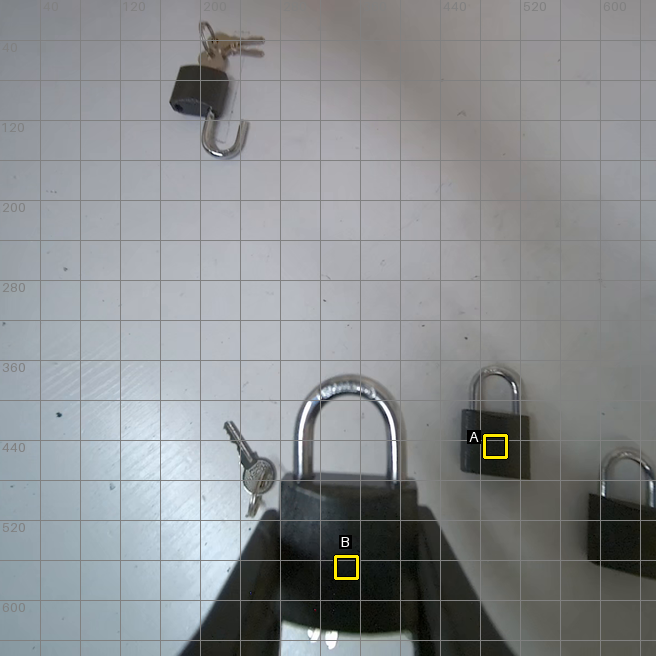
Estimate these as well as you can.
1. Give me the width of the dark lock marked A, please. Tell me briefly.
From the image, the width of the dark lock marked A is estimated at 1.3in.
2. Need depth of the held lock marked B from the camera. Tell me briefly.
From where the picture was taken, the held lock marked B is about 3.1in away.
